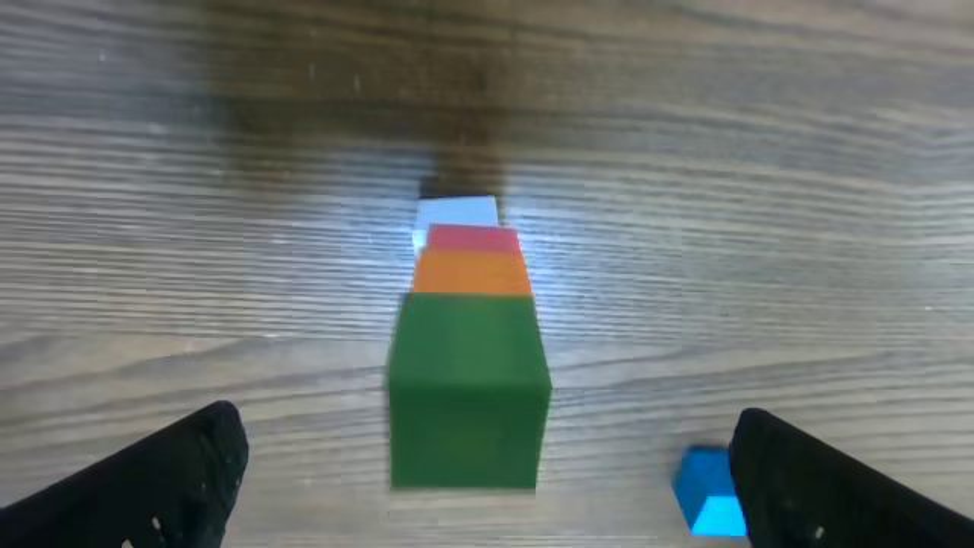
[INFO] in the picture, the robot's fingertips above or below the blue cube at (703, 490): above
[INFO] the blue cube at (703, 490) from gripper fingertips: 16 cm
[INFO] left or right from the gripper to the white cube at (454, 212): left
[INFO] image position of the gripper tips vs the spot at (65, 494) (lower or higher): higher
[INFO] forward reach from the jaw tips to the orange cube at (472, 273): 2 cm
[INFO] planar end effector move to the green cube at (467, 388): left: 0 cm and up: 2 cm
